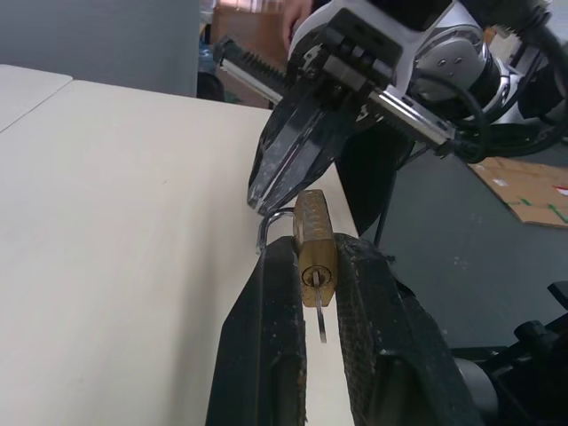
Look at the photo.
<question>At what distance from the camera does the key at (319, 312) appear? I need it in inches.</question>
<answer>4 inches.</answer>
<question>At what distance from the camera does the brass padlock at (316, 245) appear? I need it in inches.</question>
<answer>4 inches.</answer>
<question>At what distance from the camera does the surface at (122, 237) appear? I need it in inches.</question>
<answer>11 inches.</answer>
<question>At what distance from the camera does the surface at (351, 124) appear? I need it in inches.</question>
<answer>6 inches.</answer>
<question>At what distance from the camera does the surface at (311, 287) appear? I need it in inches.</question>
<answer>4 inches.</answer>
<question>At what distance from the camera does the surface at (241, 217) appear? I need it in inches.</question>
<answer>13 inches.</answer>
